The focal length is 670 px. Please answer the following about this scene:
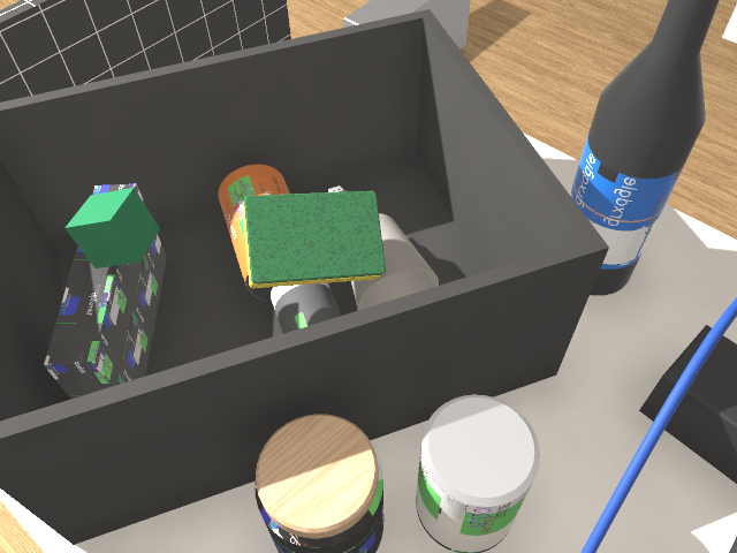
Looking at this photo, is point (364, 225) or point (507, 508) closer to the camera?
point (507, 508)

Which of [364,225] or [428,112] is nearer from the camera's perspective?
[364,225]

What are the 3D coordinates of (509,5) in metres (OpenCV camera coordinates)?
(0.506, -0.973, 2.398)

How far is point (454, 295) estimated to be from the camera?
0.413 metres

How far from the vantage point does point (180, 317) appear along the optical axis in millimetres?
610

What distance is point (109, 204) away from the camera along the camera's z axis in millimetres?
488

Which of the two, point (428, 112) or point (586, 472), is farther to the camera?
point (428, 112)

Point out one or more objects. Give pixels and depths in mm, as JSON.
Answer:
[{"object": "jar", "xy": [320, 487], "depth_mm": 402}, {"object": "can", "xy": [475, 472], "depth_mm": 407}, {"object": "cube", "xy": [113, 228], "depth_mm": 474}, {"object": "box", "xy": [106, 319], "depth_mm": 490}]

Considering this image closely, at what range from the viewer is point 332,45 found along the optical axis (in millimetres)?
588

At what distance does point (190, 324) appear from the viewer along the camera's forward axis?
60.5 centimetres

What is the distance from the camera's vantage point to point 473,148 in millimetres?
573

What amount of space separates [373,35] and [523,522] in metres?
0.423

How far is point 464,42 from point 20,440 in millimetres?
2117

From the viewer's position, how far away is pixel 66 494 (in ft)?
1.423

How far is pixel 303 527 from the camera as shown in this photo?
38.9 cm

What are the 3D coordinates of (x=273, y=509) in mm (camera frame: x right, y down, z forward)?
(-56, 137, 395)

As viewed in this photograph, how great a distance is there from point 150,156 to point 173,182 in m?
0.039

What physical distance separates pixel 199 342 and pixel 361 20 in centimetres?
150.5
